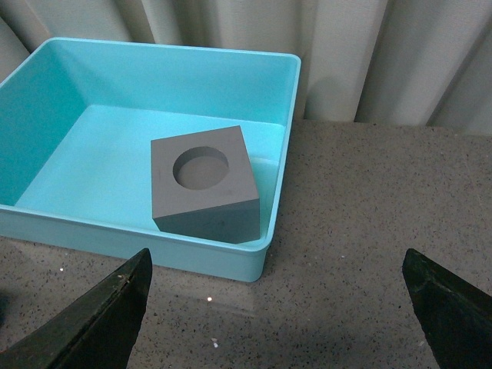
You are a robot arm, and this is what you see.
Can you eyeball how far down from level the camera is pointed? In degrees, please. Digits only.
54
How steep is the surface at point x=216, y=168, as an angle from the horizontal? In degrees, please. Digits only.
3
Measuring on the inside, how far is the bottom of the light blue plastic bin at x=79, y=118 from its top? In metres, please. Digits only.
0.099
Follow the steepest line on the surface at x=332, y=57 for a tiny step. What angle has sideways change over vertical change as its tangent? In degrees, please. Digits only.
3
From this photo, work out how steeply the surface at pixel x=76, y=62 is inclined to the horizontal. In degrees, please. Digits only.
88
